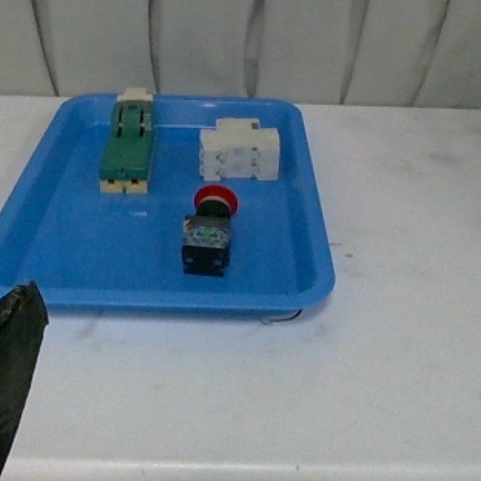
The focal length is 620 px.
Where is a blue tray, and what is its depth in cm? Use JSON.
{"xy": [59, 230], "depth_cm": 52.9}
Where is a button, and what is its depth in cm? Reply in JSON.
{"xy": [208, 230], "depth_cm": 48.1}
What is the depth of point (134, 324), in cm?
44.0
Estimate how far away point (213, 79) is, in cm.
71.9
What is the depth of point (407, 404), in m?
0.385
